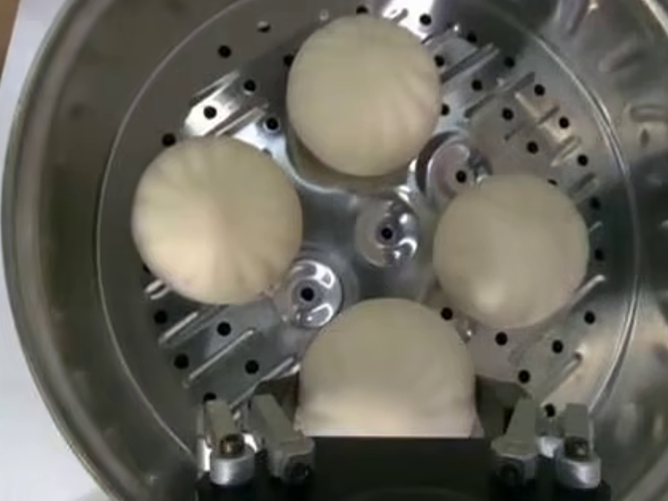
From the camera, how far is point (495, 498), in centimetres? Round it. Answer in a sentence.
Answer:
I'd say 14 cm.
What's the distance to the tray at pixel (217, 118) from the camera position, in centimetres? Round it. Answer in a sentence.
Answer:
I'd say 27 cm.
Answer this for the image: point (248, 2) closer to the camera than point (651, 58)?
Answer:
no
Who is nearer to the camera, point (126, 209) or point (462, 390)? Tell me briefly.
Answer:
Point (462, 390), it seems.
How far away from the viewer does point (404, 140) sit, in centimetres? Round it. Tell me briefly.
Answer:
Around 25 cm.
In the actual world, point (126, 209) is how far from the tray at pixel (217, 118), in centimetres? Round it. Tell me briefly.
Answer:
About 6 cm, straight-line.
